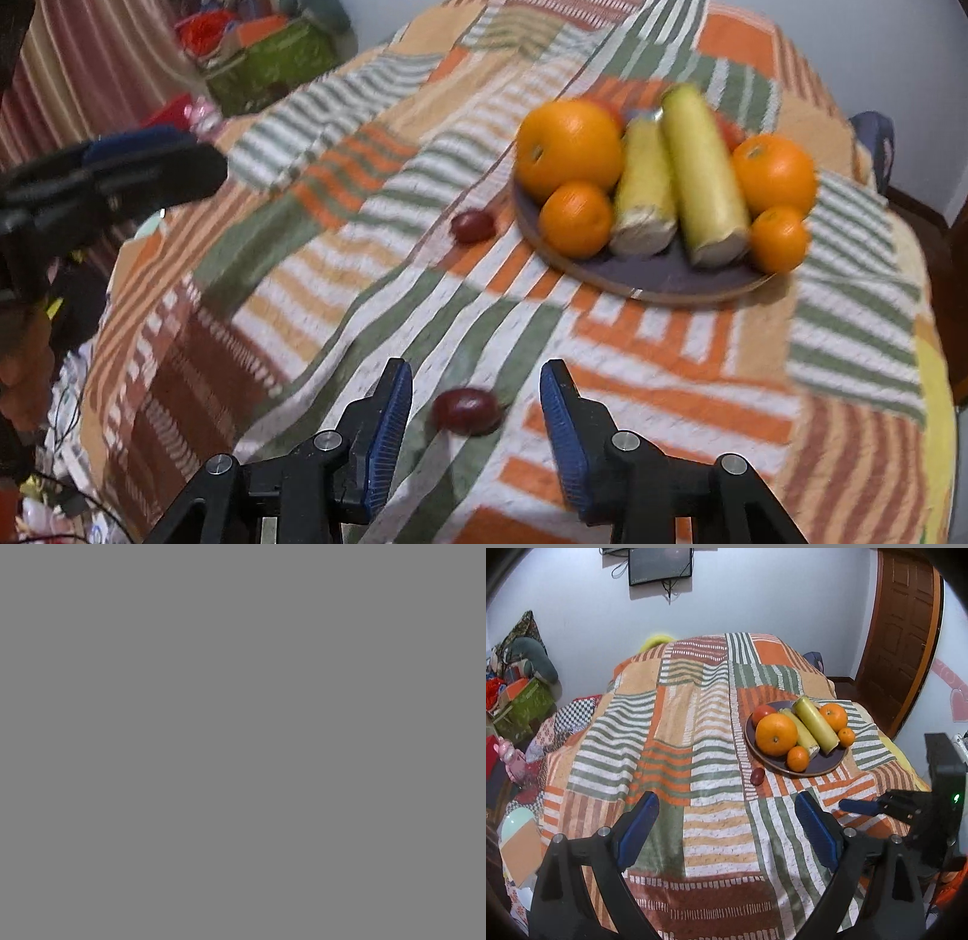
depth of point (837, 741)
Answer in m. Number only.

0.269

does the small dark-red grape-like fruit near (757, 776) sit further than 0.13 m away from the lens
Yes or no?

Yes.

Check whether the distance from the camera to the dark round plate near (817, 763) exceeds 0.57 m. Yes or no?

No.

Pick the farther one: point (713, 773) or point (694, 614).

point (694, 614)

